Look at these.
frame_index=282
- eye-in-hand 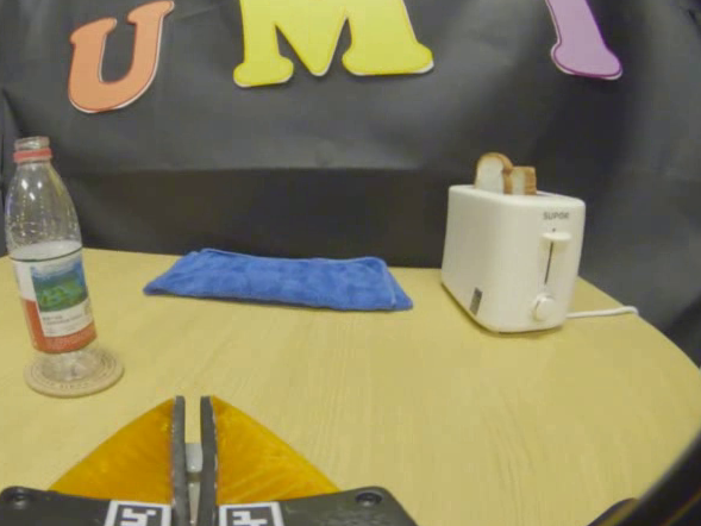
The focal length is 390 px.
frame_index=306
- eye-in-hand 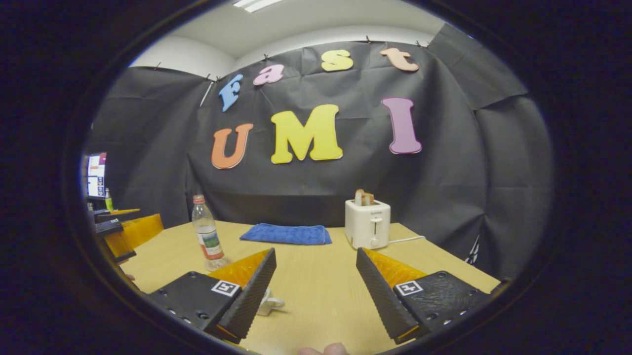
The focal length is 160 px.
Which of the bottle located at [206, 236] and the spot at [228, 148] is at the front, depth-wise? bottle located at [206, 236]
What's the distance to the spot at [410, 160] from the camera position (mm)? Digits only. 585
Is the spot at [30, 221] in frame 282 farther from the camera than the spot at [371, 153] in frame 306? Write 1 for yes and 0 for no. 0
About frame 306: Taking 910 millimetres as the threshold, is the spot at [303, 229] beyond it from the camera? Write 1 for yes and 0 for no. 0
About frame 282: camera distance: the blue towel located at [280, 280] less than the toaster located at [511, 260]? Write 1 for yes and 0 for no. 0
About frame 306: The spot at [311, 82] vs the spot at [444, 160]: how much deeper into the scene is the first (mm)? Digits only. 212
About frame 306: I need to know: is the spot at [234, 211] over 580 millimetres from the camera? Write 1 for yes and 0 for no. 1
